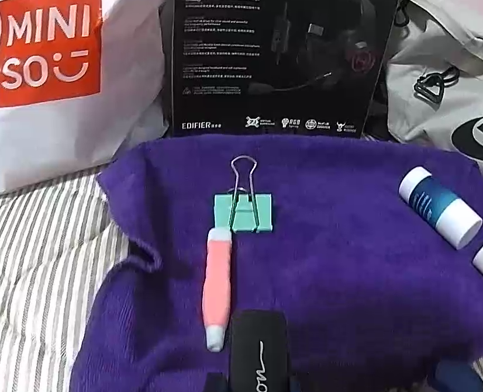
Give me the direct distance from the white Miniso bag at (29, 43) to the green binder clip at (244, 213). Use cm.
Roughly 20.7 centimeters
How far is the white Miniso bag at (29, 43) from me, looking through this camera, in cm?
Roughly 21.3 centimeters
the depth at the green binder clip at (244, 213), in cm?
Roughly 25.9 centimeters
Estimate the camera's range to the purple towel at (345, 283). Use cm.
Roughly 22.8 centimeters
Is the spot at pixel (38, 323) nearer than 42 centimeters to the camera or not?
Yep
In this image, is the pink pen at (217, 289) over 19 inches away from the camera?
Nope
